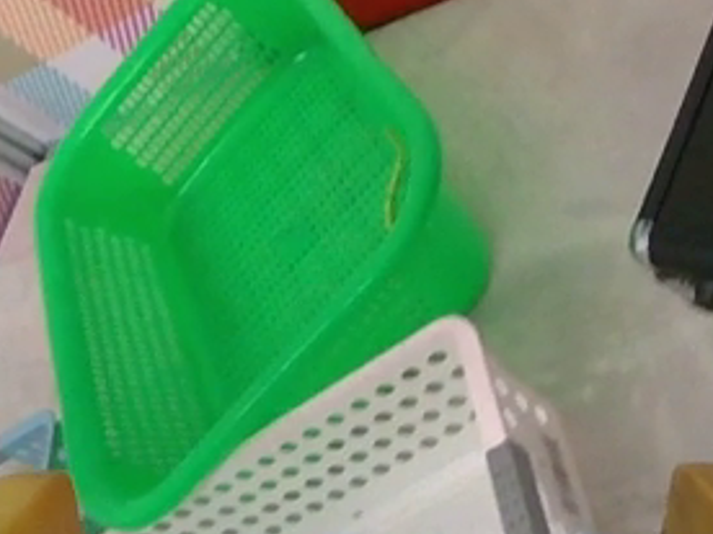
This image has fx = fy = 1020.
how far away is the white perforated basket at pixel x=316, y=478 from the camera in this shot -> The depth at the white perforated basket at pixel x=316, y=478 is 50.2 cm.
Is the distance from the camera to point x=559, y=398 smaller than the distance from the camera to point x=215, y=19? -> yes
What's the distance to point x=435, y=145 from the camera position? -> Point x=435, y=145 is at a depth of 46.2 cm.
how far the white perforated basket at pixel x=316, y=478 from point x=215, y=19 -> The Euclidean distance from the white perforated basket at pixel x=316, y=478 to point x=215, y=19 measures 37.4 cm.
